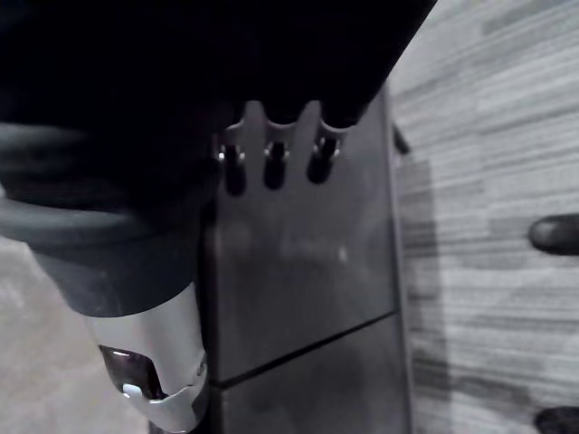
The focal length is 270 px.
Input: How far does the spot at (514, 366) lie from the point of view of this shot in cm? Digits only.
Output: 48.4
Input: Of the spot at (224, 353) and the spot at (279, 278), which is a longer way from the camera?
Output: spot at (279, 278)
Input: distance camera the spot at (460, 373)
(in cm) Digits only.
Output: 54.0
